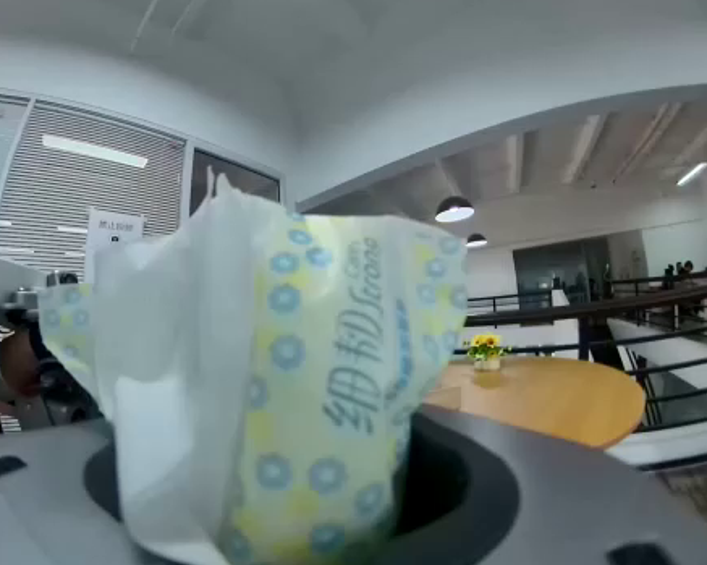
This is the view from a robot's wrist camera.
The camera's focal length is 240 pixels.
More than 4m between the camera and point (211,140)?
No
What's the depth to point (400,172) in metres? Digits only.
1.90
Depth estimate for point (266,159), please. (in metres) Digits only.
1.98
